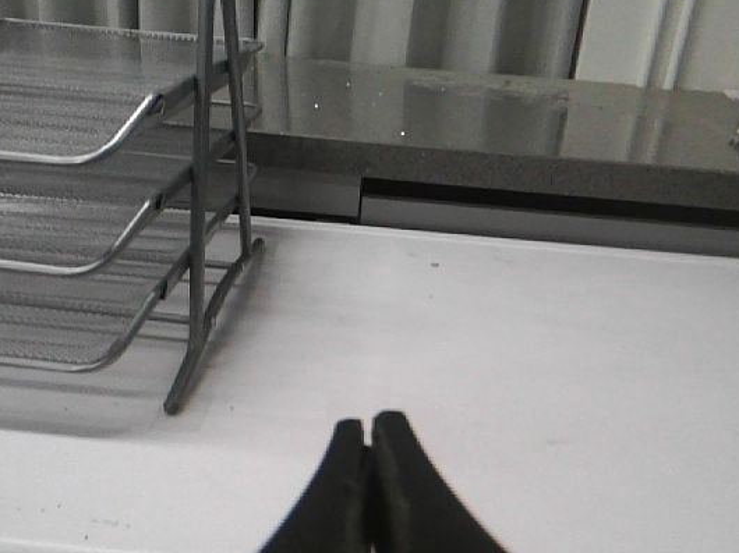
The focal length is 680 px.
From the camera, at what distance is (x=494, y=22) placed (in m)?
1.124

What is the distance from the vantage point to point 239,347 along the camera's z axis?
52.4 centimetres

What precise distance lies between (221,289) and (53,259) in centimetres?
18.9

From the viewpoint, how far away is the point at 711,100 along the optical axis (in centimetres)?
107.9

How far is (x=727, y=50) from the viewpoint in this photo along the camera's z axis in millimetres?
1131

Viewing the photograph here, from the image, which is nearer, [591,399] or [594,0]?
[591,399]

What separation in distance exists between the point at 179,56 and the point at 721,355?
54.4 cm

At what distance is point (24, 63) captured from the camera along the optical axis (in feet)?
1.960

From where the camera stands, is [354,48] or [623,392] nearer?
[623,392]

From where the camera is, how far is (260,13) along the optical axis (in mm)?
1134

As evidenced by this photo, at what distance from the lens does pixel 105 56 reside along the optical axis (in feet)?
2.150

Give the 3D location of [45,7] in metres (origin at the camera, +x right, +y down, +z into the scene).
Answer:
(-0.531, -0.441, 1.136)

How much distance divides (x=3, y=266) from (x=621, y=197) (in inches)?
22.77

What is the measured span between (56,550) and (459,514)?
0.330 metres

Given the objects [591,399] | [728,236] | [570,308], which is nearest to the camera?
[591,399]

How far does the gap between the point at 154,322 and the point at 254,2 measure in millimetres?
764

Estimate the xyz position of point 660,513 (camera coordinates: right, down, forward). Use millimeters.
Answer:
(164, 133, 386)

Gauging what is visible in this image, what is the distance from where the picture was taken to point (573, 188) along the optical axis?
71.5cm

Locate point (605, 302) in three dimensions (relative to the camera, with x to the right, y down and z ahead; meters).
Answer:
(0.217, 0.024, 0.628)

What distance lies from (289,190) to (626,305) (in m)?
0.365

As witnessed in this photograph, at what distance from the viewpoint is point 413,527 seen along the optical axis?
7.8cm

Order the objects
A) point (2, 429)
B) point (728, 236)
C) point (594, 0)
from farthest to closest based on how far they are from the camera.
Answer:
point (594, 0) → point (728, 236) → point (2, 429)

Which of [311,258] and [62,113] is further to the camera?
[311,258]
